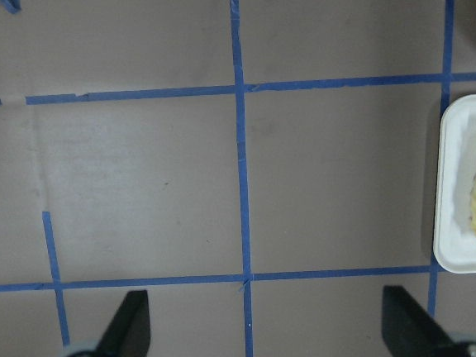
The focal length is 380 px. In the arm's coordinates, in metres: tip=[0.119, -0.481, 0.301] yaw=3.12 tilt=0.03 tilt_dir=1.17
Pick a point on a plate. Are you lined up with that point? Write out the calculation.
Plate: at (459, 253)
Where the gripper would land: (248, 171)
Gap right in the picture ≈ 0.262 m
Gap up in the picture ≈ -0.111 m
Picture right, in the arm's axes = (cos(yaw), sin(yaw)) = (cos(3.12), sin(3.12)) = (-1.000, 0.022)
Picture up, in the arm's axes = (-sin(yaw), cos(yaw)) = (-0.022, -1.000)
Move = gap right × picture right + gap up × picture up = 0.262 × (-1.000, 0.022) + (-0.111) × (-0.022, -1.000) = (-0.260, 0.117) m
Target = tip + move = (0.119, -0.481) + (-0.260, 0.117) = (-0.141, -0.364) m
Distance to move = √((-0.260)² + 0.117²) = 0.285 m
Lined up (within 0.02 m)? 0.285 ≥ 0.02, so no
